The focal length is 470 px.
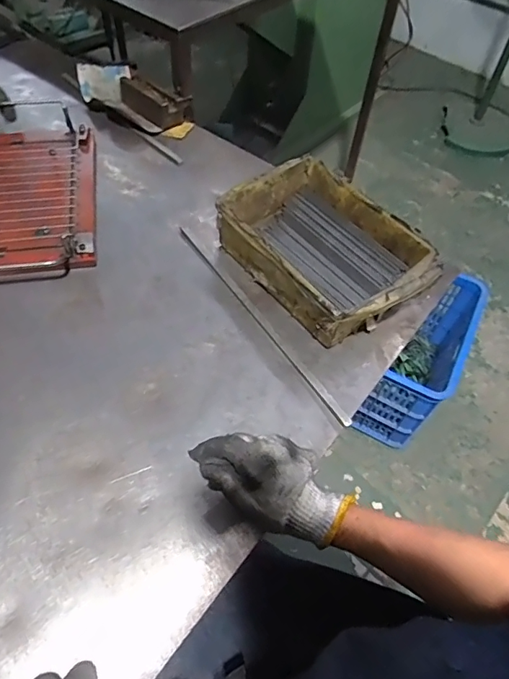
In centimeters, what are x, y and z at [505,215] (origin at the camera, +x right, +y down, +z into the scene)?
(98.0, -48.5, 182.7)

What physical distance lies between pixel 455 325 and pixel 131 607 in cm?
117.5

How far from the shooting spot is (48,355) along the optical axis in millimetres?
535

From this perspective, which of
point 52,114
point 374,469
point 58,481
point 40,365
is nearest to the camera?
point 58,481

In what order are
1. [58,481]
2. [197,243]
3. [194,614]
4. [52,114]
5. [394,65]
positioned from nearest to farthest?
[194,614], [58,481], [197,243], [52,114], [394,65]

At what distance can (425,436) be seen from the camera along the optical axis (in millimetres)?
1253

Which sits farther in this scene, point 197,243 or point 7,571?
point 197,243

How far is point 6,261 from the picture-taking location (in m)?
0.60

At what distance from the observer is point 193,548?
17.50 inches

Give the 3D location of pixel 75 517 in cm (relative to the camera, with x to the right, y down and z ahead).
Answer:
(-17.2, 17.1, 44.9)

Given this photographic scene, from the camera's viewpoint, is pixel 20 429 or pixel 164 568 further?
pixel 20 429

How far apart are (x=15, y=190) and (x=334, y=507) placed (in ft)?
2.04

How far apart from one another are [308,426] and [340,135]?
1.89 m

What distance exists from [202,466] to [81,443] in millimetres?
136

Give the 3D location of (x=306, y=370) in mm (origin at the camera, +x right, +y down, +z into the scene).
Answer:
(60, 36, 547)

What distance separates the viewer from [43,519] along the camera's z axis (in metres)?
0.45

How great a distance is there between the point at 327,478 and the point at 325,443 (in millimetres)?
759

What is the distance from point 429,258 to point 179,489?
1.272 feet

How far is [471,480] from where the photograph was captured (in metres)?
1.21

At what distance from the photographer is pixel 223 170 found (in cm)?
76.0

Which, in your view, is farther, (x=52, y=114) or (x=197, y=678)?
(x=52, y=114)

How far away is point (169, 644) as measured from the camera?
40.2cm

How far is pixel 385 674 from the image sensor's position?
0.871 ft
